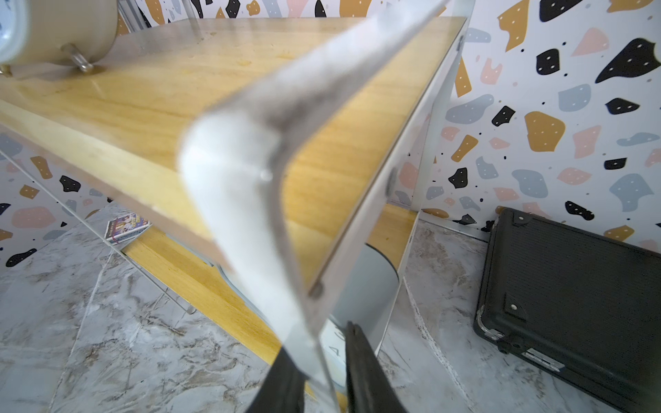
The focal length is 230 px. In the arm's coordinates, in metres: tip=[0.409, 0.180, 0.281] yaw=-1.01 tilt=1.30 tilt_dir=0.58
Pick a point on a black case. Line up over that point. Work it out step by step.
Black case: at (570, 298)
Going straight down, the gripper lands: below the picture
Error right in the picture ≈ 0.291 m
Error up in the picture ≈ 0.106 m
Picture right, in the arm's axes = (cos(yaw), sin(yaw)) = (cos(-1.01), sin(-1.01)) = (0.532, -0.847)
Picture up, in the arm's axes = (-sin(yaw), cos(yaw)) = (0.847, 0.532)
Move = error right × picture right + error up × picture up = 0.291 × (0.532, -0.847) + 0.106 × (0.847, 0.532) = (0.245, -0.190) m
Target = tip + move = (0.409, 0.180) + (0.245, -0.190) = (0.654, -0.010) m
Length of the move = √(0.245² + (-0.190)²) = 0.310 m
Lined up to begin with (within 0.02 m)? 0.310 ≥ 0.02, so no
